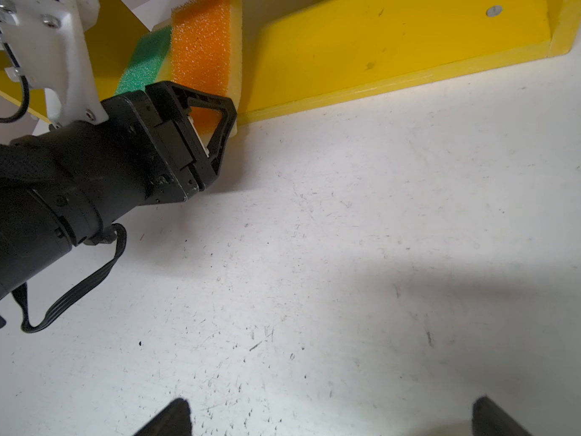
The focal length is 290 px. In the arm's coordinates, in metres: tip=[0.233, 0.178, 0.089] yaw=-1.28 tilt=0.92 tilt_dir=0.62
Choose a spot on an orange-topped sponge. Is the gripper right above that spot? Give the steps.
Orange-topped sponge: at (207, 22)
Where the gripper would land: (385, 394)
Error right in the picture ≈ -0.120 m
Error up in the picture ≈ 0.282 m
Picture right, in the arm's axes = (cos(yaw), sin(yaw)) = (cos(-1.28), sin(-1.28)) = (0.287, -0.958)
Picture up, in the arm's axes = (-sin(yaw), cos(yaw)) = (0.958, 0.287)
Move = error right × picture right + error up × picture up = -0.120 × (0.287, -0.958) + 0.282 × (0.958, 0.287) = (0.236, 0.196) m
New position = tip + move = (0.233, 0.178) + (0.236, 0.196) = (0.469, 0.374) m
Length of the move = √(0.236² + 0.196²) = 0.307 m
Lined up (within 0.02 m)? 0.307 ≥ 0.02, so no
